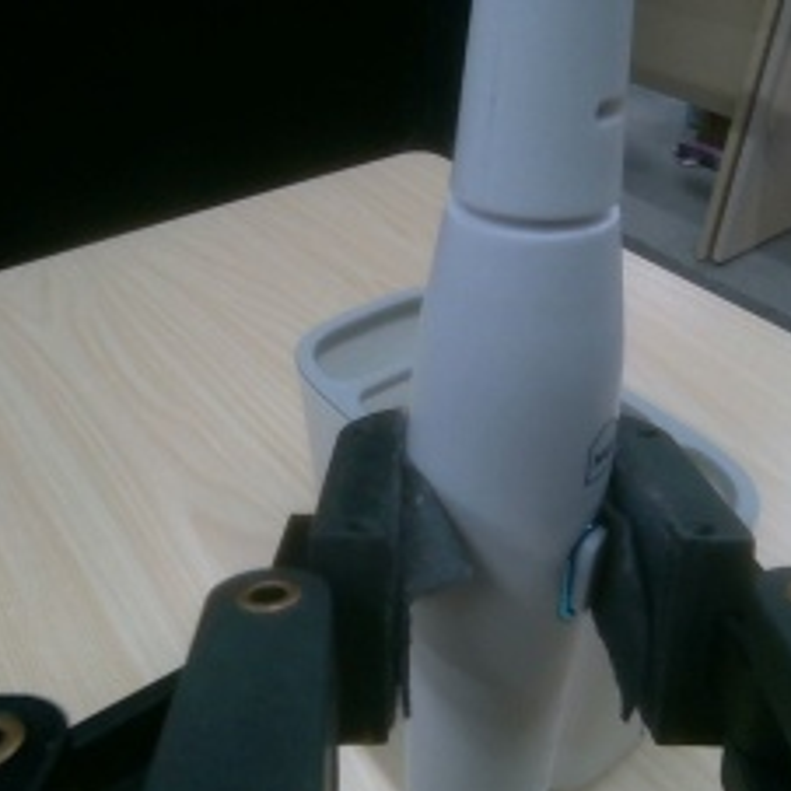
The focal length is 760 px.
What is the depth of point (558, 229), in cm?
7.5
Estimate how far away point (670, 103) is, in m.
2.554
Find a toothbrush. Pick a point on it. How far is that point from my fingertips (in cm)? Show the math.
Where the fingertips would meet: at (485, 478), depth: about 11.2 cm
Toothbrush: at (519, 421), depth: about 8.2 cm
Ahead = object depth - fingertip depth = 8.2 - 11.2 = -3.0 cm
Right of the fingertips: about 0.1 cm
Down from the fingertips: about -0.8 cm
Distance = sqrt(ahead^2 + right^2 + down^2) = sqrt((-3.0)^2 + 0.1^2 + (-0.8)^2) = 3.1 cm
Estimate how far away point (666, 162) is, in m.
2.206
